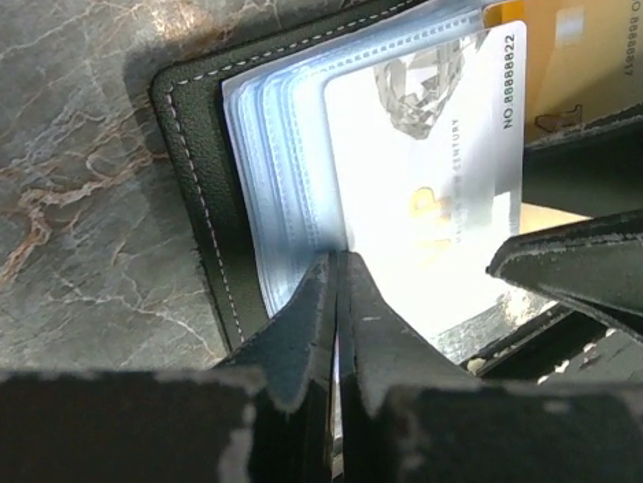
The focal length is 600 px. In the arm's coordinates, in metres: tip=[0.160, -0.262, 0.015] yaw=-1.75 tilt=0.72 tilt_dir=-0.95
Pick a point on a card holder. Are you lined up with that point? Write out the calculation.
Card holder: pixel (184, 88)
Where the gripper would land if lowered vertically: (319, 251)
Offset right in the image ≈ -0.032 m
Offset up in the image ≈ 0.049 m
Image right, in the arm's axes = (cos(yaw), sin(yaw)) = (cos(-1.75), sin(-1.75)) = (-0.178, -0.984)
Image up, in the arm's axes = (-sin(yaw), cos(yaw)) = (0.984, -0.178)
Move = offset right × image right + offset up × image up = -0.032 × (-0.178, -0.984) + 0.049 × (0.984, -0.178) = (0.054, 0.023) m
Goal = tip + move = (0.160, -0.262) + (0.054, 0.023) = (0.214, -0.239) m
Distance to move = √(0.054² + 0.023²) = 0.059 m
Lined up (within 0.02 m)? 0.059 ≥ 0.02, so no
